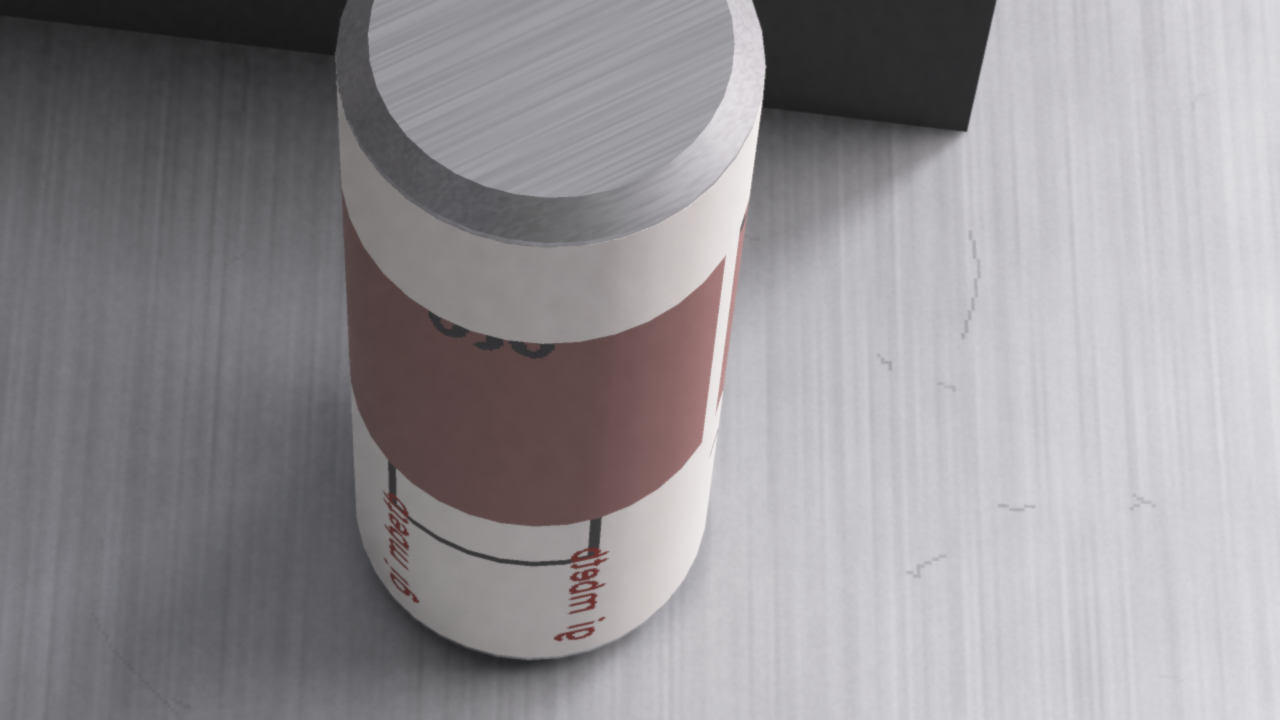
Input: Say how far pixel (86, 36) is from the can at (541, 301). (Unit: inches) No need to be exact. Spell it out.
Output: Seven inches.
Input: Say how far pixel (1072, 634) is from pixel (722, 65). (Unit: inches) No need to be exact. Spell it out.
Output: Six inches.
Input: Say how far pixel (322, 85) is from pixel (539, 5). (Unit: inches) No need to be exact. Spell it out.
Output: Six inches.
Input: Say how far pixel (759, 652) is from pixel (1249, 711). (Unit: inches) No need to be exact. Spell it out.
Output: Three inches.
